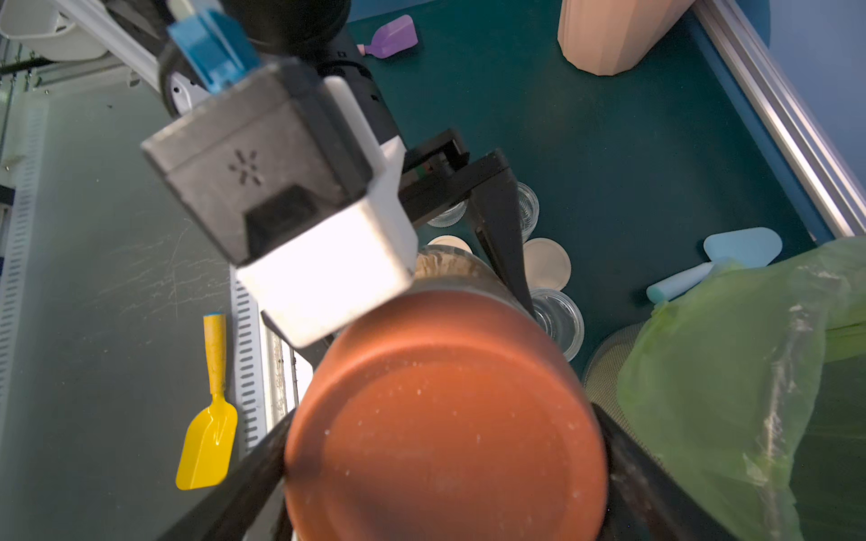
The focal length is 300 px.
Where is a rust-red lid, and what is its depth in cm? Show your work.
Position in the image: (445, 422)
Edge pixels: (296, 415), (593, 415)
Size in the image = 593 - 296 = 297 px
True size ~ 7.0 cm
Depth = focal length * true size / size in the image = 300 * 7.0 / 297 = 7.1 cm
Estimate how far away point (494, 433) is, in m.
0.071
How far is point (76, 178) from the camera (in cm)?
54.7
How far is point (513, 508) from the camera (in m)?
0.074
